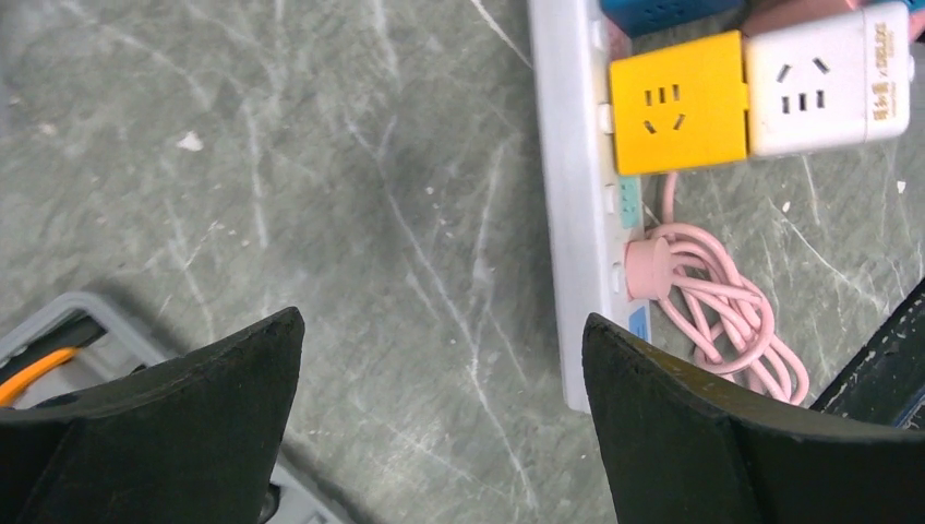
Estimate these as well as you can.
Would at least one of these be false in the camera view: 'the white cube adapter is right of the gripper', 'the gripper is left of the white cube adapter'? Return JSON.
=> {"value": "no"}
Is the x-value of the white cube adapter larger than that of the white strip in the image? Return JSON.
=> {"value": "yes"}
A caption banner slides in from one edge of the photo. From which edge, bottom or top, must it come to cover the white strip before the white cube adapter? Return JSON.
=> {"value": "bottom"}
